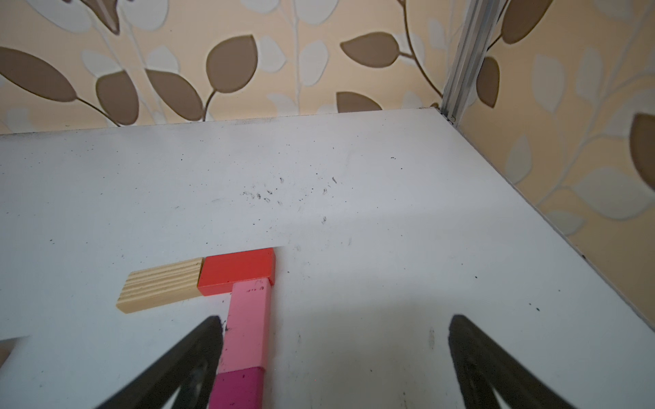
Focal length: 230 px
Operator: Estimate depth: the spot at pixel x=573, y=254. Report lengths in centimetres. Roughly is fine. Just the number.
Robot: 24
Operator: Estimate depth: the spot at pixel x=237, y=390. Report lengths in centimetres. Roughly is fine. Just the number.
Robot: 15
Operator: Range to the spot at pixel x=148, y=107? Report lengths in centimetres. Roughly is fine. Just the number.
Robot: 43
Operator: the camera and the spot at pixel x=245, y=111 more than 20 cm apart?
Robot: Yes.
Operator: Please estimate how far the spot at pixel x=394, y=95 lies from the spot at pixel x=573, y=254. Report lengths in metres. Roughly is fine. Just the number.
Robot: 0.39
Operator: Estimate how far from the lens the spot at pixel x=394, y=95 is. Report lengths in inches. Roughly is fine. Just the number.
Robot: 20
